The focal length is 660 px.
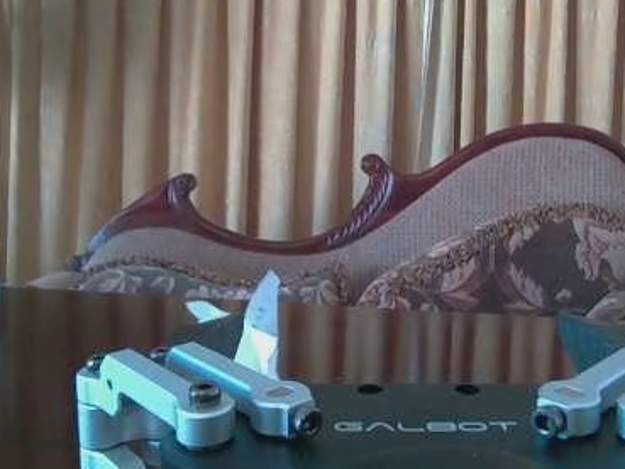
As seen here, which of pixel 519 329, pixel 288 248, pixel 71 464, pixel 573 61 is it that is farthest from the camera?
pixel 573 61

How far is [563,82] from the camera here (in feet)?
7.598

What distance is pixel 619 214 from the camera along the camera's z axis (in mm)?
1721

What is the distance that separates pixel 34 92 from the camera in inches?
102.46

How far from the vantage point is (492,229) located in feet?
5.313

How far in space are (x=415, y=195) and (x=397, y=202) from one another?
0.190 ft

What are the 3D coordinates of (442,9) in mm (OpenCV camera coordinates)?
(474, -819, 2317)

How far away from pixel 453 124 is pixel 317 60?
553 mm

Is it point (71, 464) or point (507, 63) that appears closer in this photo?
point (71, 464)

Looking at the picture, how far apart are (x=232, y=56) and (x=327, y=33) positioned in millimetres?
367

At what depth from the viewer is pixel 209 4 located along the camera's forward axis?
2.459 metres

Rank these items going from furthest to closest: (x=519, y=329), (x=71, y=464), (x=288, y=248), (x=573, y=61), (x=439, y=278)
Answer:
(x=573, y=61) > (x=288, y=248) > (x=439, y=278) > (x=519, y=329) > (x=71, y=464)

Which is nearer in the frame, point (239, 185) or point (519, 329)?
point (519, 329)

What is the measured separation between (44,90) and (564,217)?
200.1cm

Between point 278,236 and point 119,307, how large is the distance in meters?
1.782

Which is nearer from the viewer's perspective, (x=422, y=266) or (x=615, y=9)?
(x=422, y=266)

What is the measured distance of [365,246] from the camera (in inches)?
74.85

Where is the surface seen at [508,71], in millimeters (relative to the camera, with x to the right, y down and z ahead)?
(725, -599, 2350)

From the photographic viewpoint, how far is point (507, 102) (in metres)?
2.368

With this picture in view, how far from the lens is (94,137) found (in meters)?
2.601

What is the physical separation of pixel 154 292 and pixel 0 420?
1.305m

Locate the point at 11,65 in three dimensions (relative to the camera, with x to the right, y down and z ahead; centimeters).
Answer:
(-115.6, -65.7, 260.1)

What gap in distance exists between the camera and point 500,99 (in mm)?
2366
